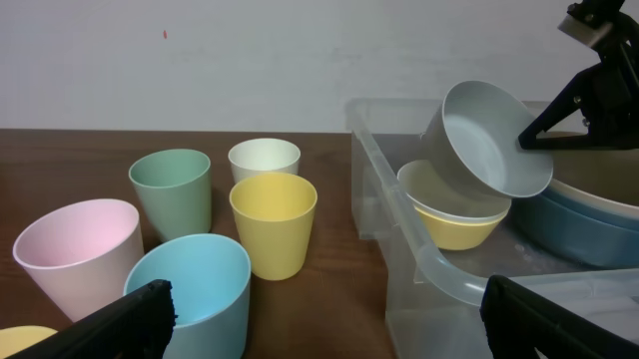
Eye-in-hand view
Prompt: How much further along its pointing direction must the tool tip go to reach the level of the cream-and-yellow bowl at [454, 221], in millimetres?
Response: Still 168 millimetres.

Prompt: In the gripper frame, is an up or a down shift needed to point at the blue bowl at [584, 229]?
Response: The gripper should go down.

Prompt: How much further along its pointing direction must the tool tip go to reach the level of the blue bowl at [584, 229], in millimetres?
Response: Still 170 millimetres.

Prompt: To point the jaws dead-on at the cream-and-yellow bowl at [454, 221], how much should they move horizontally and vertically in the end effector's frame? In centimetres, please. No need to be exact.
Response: Go 12 centimetres right and 9 centimetres down.

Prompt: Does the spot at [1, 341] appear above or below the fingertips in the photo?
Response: The spot at [1, 341] appears below the fingertips in the photo.

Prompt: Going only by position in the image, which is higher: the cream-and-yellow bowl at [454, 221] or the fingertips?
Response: The cream-and-yellow bowl at [454, 221] is higher in the image.

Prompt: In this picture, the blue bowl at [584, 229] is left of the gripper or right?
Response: The answer is right.

